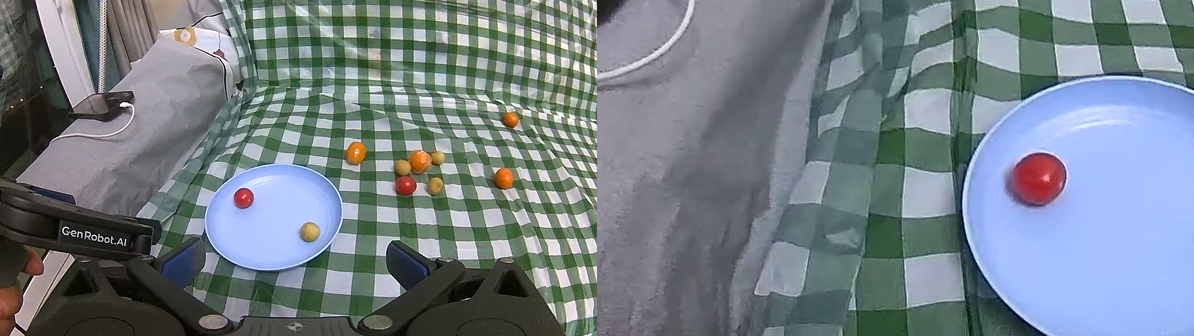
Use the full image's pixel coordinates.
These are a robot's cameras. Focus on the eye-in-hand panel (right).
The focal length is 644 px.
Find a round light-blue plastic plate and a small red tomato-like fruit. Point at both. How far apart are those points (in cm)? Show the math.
Round light-blue plastic plate: pixel (1150, 310), depth ≈ 33.2 cm
Small red tomato-like fruit: pixel (1039, 178), depth ≈ 36.7 cm
Difference in the image plane ≈ 9.2 cm
Depth difference = 36.7 - 33.2 = 3.5 cm
Distance = sqrt(difference in the image plane^2 + depth difference^2) = sqrt(9.2^2 + 3.5^2) = 9.8 cm
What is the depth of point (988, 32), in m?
0.449
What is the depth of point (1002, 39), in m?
0.450
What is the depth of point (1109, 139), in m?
0.400
